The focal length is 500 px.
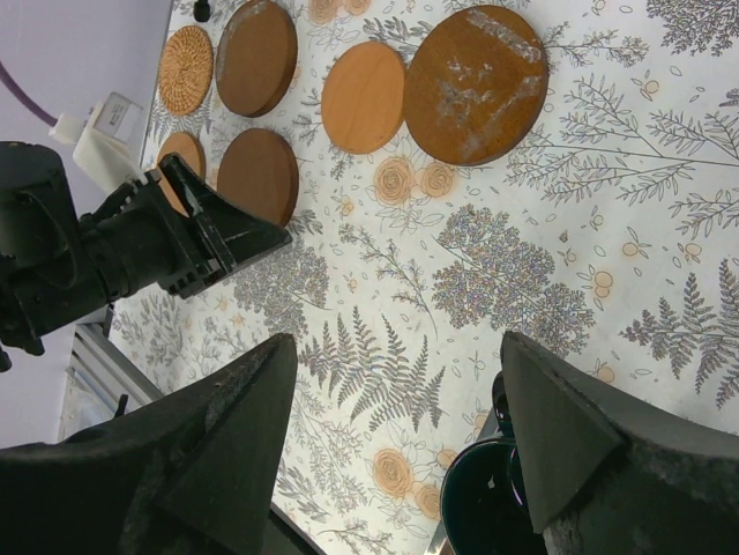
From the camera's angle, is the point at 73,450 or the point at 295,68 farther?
the point at 295,68

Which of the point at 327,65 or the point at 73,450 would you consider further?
the point at 327,65

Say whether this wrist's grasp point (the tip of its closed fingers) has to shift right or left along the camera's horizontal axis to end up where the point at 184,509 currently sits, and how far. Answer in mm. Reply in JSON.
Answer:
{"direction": "left", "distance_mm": 36}

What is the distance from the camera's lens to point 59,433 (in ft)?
2.600

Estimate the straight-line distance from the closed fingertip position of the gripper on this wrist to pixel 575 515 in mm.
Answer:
73

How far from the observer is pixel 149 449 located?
0.222ft

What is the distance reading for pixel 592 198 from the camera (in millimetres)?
307

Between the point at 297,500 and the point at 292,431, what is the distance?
0.065 metres

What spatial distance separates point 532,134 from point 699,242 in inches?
4.87

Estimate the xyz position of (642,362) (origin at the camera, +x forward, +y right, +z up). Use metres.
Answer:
(0.291, 0.165, -0.051)

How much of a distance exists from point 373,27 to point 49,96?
432 millimetres

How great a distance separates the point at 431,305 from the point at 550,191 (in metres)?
0.121

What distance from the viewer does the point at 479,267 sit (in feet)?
1.169

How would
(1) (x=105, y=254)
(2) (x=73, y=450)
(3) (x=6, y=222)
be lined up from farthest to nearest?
1. (1) (x=105, y=254)
2. (3) (x=6, y=222)
3. (2) (x=73, y=450)

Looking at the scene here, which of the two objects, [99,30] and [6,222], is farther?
[99,30]

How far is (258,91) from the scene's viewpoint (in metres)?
0.484

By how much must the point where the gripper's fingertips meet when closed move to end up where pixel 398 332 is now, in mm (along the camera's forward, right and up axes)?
(252, 15, -24)

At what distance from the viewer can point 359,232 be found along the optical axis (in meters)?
0.425

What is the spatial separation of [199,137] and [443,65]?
0.315m

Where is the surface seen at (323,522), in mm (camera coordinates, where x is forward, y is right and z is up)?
(455, -41, -223)

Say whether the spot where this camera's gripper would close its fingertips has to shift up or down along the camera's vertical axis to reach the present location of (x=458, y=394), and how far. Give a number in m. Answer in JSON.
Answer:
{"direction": "down", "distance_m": 0.067}

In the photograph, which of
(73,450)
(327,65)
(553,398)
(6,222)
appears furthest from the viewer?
(327,65)

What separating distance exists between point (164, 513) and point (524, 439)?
3.28 inches

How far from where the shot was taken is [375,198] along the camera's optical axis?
0.414m

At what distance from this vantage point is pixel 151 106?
62.5 cm

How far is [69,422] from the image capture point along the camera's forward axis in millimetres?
768

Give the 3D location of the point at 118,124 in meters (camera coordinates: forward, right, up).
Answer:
(0.383, -0.187, 0.114)
